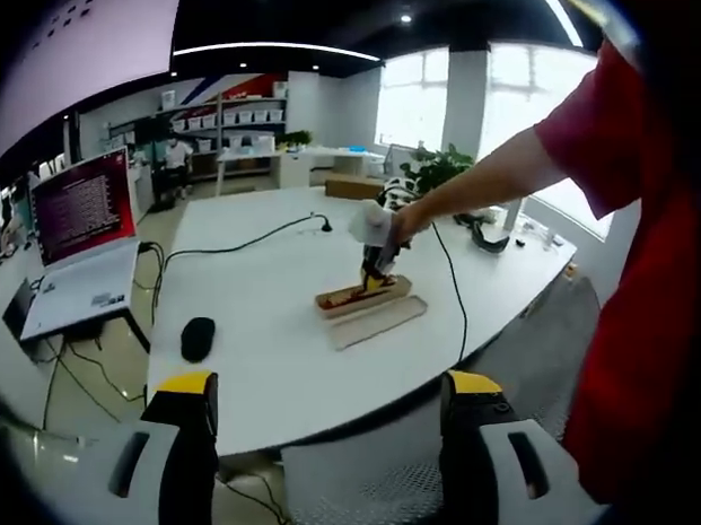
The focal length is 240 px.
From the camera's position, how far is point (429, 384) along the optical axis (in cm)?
35.7

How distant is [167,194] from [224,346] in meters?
4.769

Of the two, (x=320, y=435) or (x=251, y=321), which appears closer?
(x=320, y=435)

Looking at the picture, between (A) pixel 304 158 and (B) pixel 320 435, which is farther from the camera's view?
(A) pixel 304 158

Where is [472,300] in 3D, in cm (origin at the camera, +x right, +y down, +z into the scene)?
(31.7, 9.8, 55.8)

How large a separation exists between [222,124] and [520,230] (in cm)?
586.2

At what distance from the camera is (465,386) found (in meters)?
0.087

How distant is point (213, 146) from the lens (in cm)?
445.5

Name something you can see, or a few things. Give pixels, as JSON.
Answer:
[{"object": "laptop", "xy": [82, 235]}]

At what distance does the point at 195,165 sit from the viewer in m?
4.433

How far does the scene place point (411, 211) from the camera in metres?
0.411

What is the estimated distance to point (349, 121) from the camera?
5.067m

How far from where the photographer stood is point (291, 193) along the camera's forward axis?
1180 mm

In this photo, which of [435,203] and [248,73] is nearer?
[435,203]

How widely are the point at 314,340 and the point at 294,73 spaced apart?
245.38 inches

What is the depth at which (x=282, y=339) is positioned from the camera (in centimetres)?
40.7

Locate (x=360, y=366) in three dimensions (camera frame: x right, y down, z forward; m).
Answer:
(0.018, 0.174, 0.376)

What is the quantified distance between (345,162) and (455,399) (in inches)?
160.84
